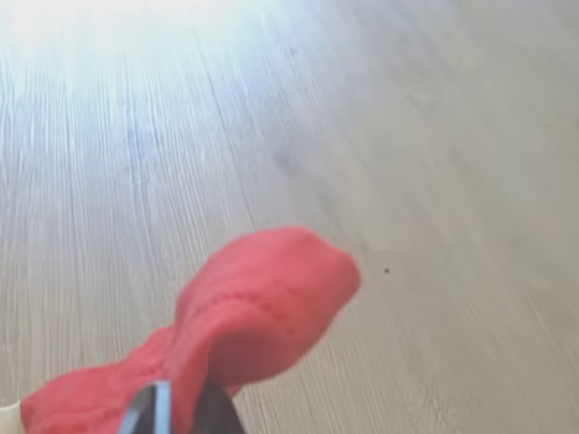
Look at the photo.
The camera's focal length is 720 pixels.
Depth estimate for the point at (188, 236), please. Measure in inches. Close to 28.6 in.
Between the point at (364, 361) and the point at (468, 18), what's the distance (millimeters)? 668 mm or so.
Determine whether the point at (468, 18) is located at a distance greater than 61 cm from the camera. Yes
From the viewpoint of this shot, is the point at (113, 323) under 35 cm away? No
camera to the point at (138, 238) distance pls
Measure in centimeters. 72.0 cm, roughly.
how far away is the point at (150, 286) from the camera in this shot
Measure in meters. That's 0.672 m.
